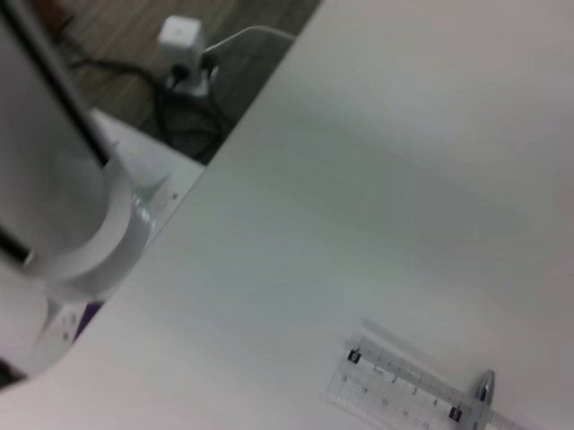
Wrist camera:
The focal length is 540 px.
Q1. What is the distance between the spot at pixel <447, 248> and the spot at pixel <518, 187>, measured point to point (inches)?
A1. 2.2

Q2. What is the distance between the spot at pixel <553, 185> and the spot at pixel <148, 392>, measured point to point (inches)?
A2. 9.2

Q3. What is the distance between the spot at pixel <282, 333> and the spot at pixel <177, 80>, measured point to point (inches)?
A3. 41.7

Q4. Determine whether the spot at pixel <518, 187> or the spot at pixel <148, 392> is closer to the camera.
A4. spot at pixel <148, 392>

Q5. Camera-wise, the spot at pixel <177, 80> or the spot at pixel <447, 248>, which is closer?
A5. spot at pixel <447, 248>

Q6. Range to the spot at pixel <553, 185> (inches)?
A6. 11.7

